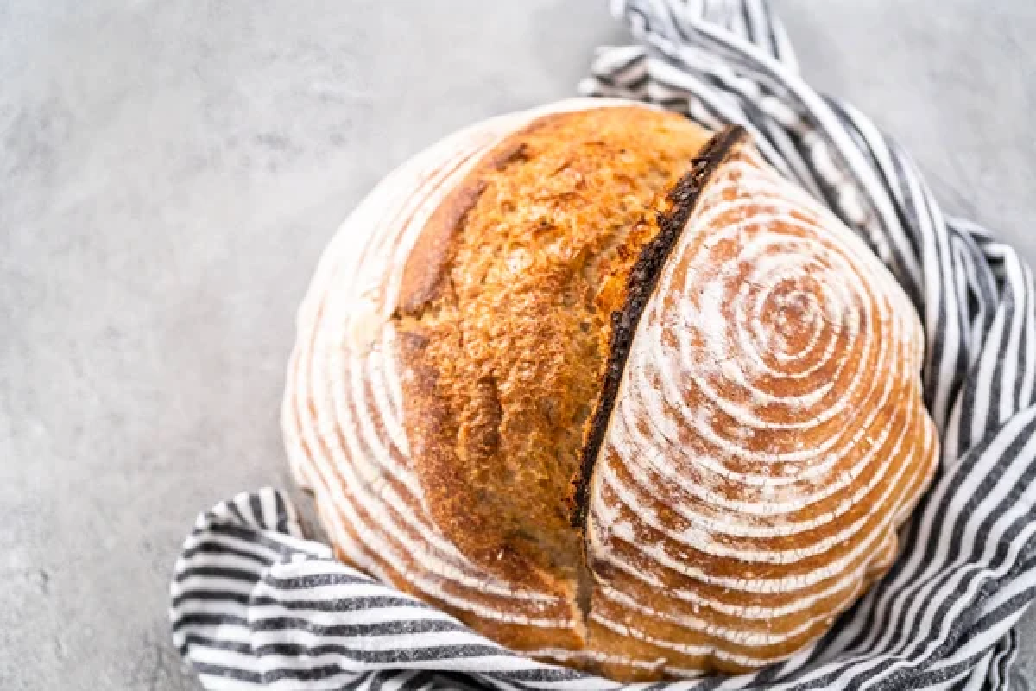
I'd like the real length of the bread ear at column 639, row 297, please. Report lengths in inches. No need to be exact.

Around 6 in long.

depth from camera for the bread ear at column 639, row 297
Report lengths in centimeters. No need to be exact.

About 49 cm.

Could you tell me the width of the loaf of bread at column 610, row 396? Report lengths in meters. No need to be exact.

Close to 0.23 m.

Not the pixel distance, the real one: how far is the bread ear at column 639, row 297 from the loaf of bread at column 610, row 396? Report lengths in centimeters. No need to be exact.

I'd say 3 cm.

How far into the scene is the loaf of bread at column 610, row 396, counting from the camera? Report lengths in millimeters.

Looks like 493 mm.

